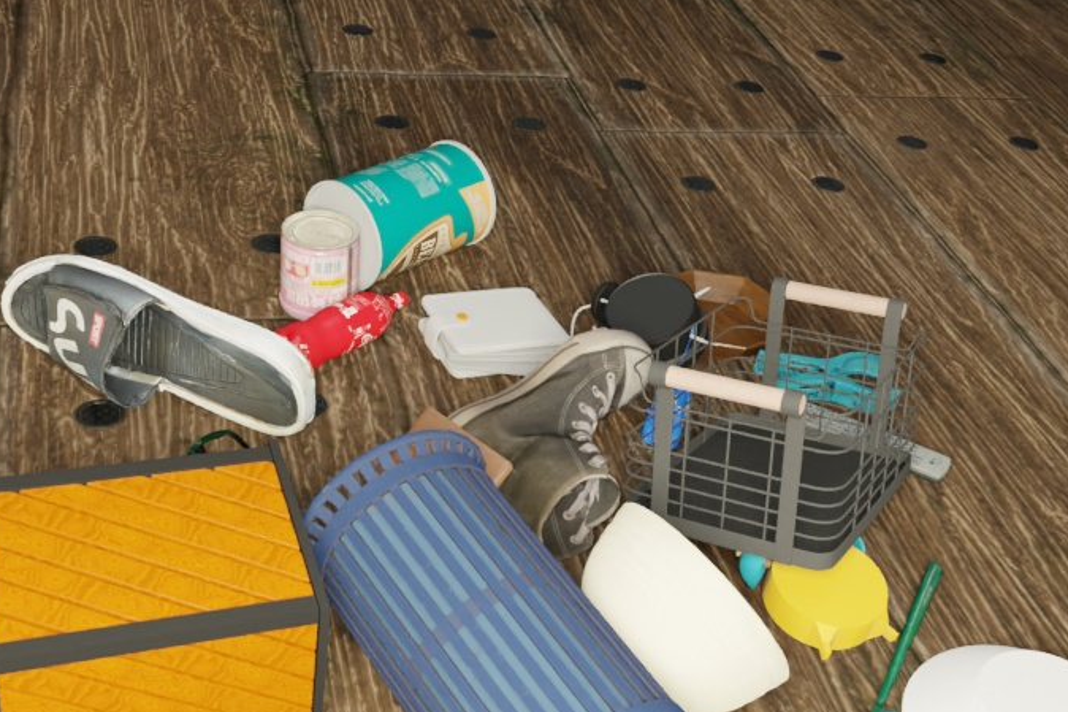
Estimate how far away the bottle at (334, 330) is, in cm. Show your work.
Edge pixels: (298, 348), (408, 295)
True size across the view ≈ 10.2 cm
Size in pixels = √((408 − 298)² + (348 − 295)²) = 122 px
Focal length ≈ 1450 px
Distance from the camera = focal length × true size ÷ size in pixels = 1450 × 10.2 ÷ 122 = 121.2 cm
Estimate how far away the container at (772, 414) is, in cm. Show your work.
Edge pixels: (625, 458), (951, 460)
True size across the view ≈ 23.9 cm
Size in pixels = √((951 − 625)² + (460 − 458)²) = 326 px
Distance from the camera = focal length × true size ÷ size in pixels = 1450 × 23.9 ÷ 326 = 106.3 cm
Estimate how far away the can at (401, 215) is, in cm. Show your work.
Edge pixels: (305, 209), (465, 145)
True size across the view ≈ 15.5 cm
Size in pixels = √((465 − 305)² + (209 − 145)²) = 172 px
Distance from the camera = focal length × true size ÷ size in pixels = 1450 × 15.5 ÷ 172 = 130.7 cm
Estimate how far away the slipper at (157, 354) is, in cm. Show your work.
Edge pixels: (3, 289), (313, 419)
True size across the view ≈ 25.2 cm
Size in pixels = √((313 − 3)² + (419 − 289)²) = 336 px
Distance from the camera = focal length × true size ÷ size in pixels = 1450 × 25.2 ÷ 336 = 108.8 cm
